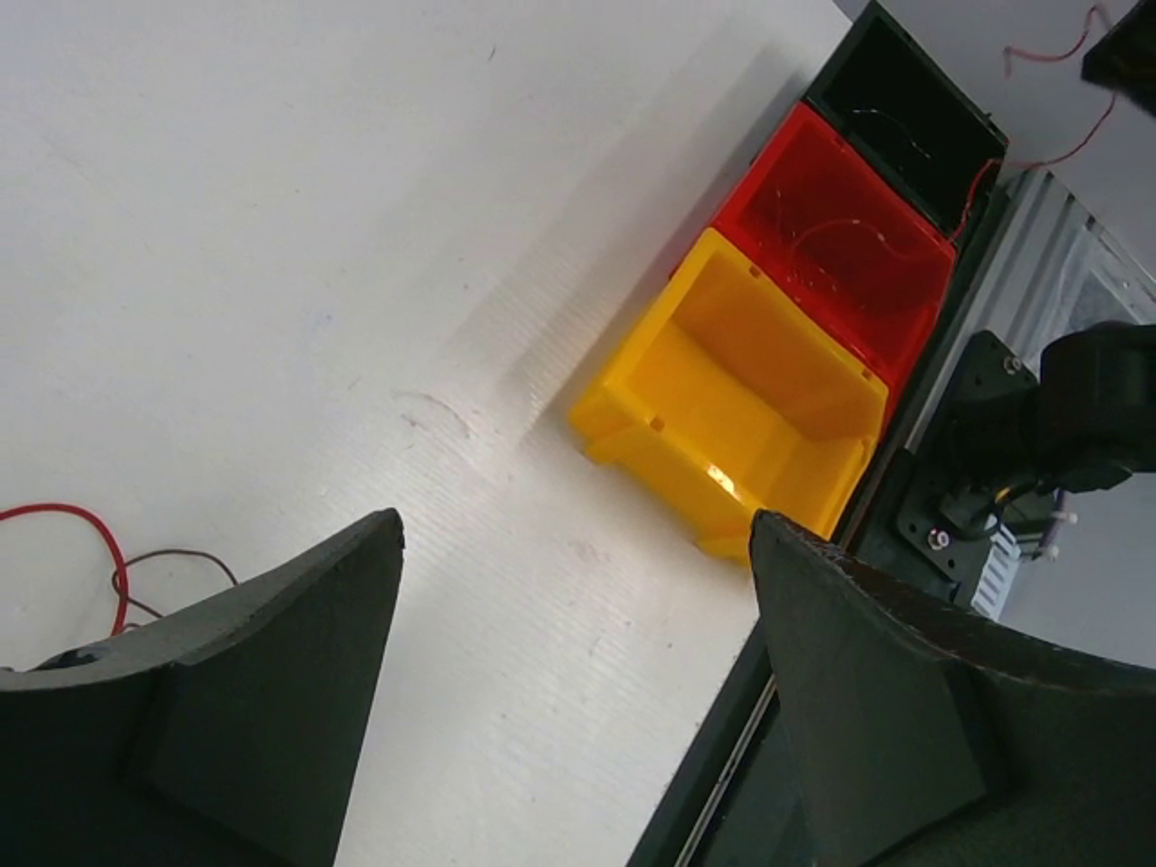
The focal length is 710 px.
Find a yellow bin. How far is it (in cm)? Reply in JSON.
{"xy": [728, 401], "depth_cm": 45.0}
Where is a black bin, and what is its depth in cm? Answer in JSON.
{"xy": [880, 91], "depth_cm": 50.2}
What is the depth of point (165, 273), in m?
0.343
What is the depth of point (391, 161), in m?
0.400
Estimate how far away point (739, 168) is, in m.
0.499
